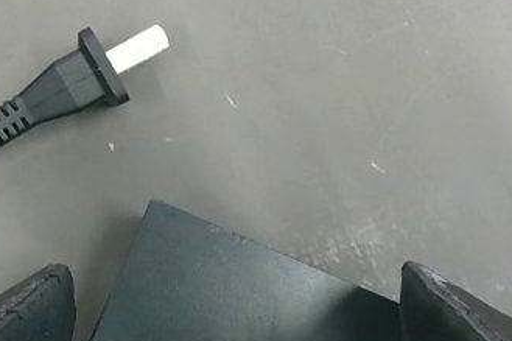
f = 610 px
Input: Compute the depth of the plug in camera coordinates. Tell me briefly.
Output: Close to 146 mm.
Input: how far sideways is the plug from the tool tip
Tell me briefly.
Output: Just about 39 mm to the left.
